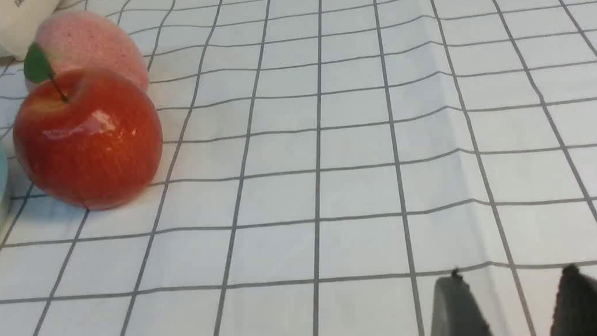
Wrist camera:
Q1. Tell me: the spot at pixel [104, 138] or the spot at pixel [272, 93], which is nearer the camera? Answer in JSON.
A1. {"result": "spot at pixel [104, 138]"}

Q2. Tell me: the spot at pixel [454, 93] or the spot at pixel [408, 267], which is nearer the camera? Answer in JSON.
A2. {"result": "spot at pixel [408, 267]"}

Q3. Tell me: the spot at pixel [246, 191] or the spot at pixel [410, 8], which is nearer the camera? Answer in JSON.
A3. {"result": "spot at pixel [246, 191]"}

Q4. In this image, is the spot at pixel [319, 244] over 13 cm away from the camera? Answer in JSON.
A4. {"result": true}

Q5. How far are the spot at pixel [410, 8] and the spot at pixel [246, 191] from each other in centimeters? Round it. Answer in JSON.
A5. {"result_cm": 22}

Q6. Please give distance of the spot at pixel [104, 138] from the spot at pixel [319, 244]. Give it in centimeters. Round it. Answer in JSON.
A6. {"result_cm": 13}

